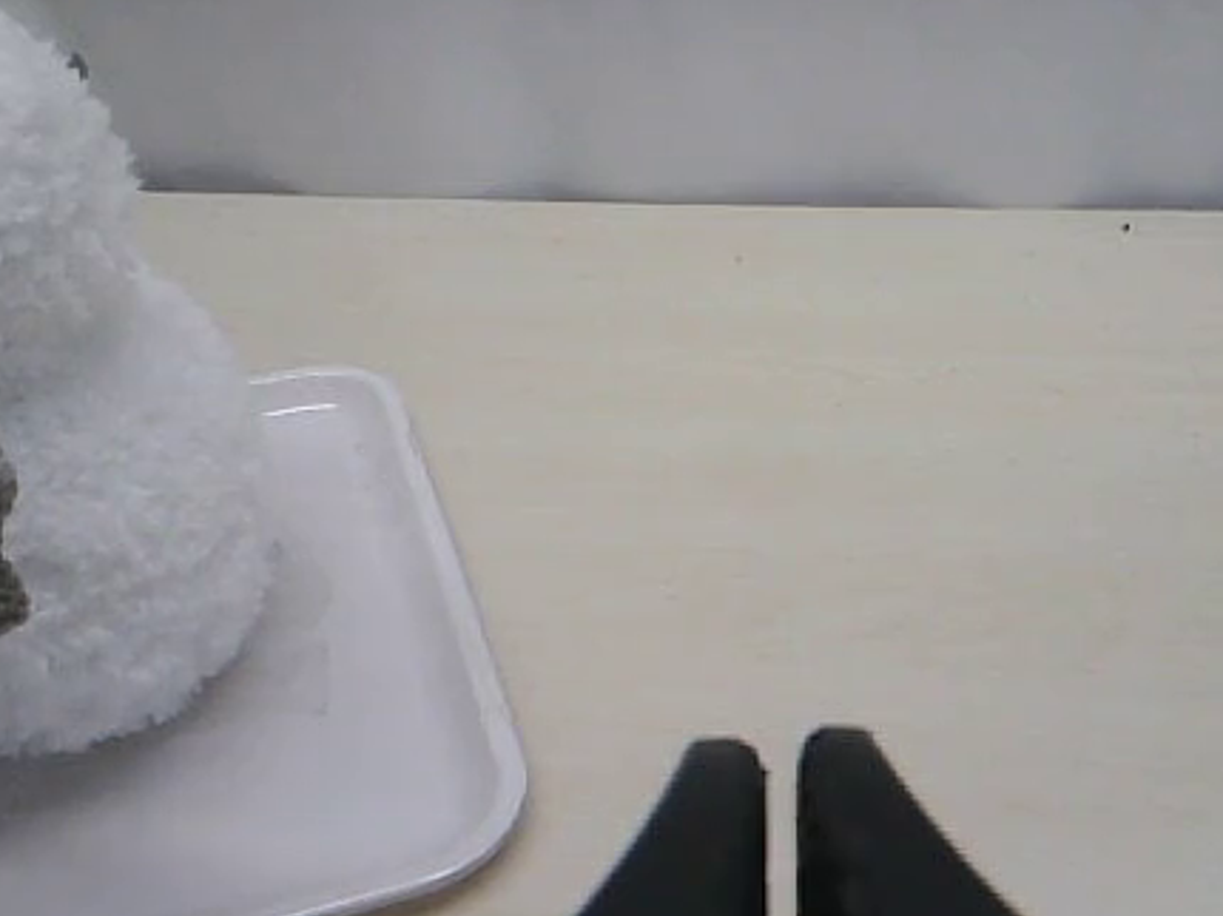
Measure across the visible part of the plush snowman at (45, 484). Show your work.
Real size ≈ 17.0 cm
Edges: (45, 44), (45, 752)
Size in pixels = 752 - 44 = 708 px
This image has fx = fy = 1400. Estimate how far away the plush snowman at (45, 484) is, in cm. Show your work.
Depth = focal length * real size / size in pixels = 1400 * 17.0 / 708 = 33.6 cm
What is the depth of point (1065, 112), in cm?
66.3
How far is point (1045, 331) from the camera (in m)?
0.582
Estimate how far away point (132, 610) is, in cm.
35.2
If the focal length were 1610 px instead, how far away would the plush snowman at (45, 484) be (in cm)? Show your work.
Depth = focal length * real size / size in pixels = 1610 * 17.0 / 708 = 38.7 cm
